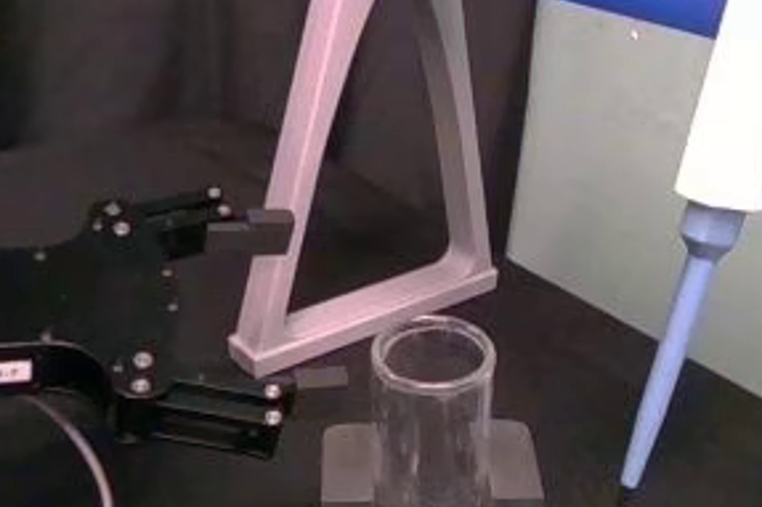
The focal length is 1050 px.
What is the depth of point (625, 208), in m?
0.989
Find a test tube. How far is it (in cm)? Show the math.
Position in the image: (434, 362)
Opposite edges: (375, 492), (489, 492)
Size in the image = 489 - 375 = 114 px
Physical size: about 1.5 cm
Depth = focal length * physical size / size in the image = 1050 * 1.5 / 114 = 13.8 cm
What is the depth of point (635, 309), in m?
1.006
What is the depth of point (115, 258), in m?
0.368
